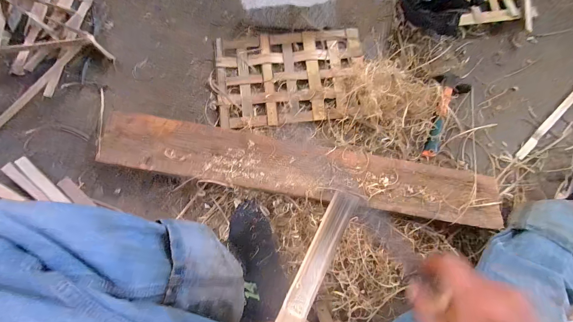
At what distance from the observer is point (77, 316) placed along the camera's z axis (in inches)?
8.81

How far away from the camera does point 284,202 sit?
51.7cm

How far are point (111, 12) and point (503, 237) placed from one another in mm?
988

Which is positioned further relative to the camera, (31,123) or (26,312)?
(31,123)

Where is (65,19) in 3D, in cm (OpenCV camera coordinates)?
(-48.4, -31.1, 54.6)

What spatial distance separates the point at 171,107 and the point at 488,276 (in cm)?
70.5

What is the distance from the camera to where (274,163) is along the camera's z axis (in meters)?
0.51

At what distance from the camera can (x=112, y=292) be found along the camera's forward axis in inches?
10.28

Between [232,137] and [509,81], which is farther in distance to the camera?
[509,81]

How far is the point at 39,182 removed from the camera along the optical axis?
512 mm

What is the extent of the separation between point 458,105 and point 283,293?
594mm

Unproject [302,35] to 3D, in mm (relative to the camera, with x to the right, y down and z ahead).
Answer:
(38, -304, 604)

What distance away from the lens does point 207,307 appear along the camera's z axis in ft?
1.11

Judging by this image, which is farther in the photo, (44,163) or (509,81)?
(509,81)

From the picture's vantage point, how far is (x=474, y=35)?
0.63 meters

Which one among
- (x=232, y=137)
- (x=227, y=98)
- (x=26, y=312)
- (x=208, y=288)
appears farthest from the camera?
(x=227, y=98)

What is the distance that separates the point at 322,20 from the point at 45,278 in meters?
0.65

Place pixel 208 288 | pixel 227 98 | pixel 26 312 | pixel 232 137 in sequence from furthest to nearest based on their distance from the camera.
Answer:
pixel 227 98, pixel 232 137, pixel 208 288, pixel 26 312

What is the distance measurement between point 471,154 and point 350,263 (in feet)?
1.24

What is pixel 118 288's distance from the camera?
268mm

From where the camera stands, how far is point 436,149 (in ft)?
1.86

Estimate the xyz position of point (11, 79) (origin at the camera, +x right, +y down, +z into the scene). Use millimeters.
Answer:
(-625, -187, 566)

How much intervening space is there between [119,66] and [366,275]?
71.1cm
